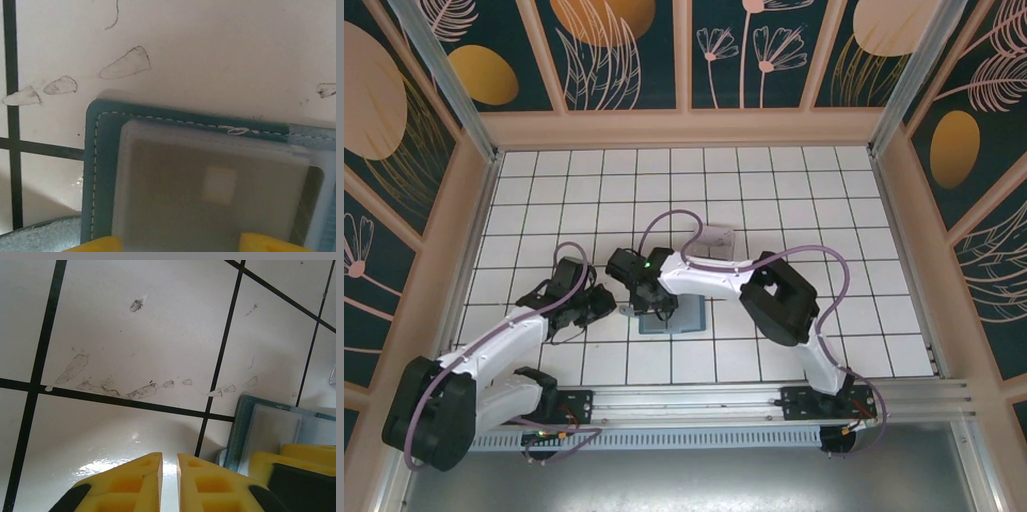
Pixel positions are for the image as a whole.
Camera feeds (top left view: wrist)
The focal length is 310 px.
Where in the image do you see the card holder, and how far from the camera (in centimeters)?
(99, 174), 9.5 centimeters

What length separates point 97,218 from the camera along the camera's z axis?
0.322 ft

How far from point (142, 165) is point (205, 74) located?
31mm

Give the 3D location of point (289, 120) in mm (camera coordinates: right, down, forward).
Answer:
(35, -2, 89)

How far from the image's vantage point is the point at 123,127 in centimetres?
8.9

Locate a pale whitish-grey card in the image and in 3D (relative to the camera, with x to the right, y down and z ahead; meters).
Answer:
[213,189], at (0.013, 0.018, 0.088)

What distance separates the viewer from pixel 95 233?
0.100 m

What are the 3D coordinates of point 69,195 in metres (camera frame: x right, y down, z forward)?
(-0.033, 0.023, 0.103)

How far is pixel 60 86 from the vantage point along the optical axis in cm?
9.4

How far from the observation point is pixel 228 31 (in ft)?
0.278

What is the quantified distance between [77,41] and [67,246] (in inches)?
2.71

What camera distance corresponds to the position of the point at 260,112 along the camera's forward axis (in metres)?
0.089

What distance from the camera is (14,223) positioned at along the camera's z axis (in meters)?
0.109

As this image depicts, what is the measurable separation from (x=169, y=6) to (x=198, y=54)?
0.015 meters

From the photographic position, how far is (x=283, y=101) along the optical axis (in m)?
0.088

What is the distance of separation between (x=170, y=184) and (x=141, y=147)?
0.013m
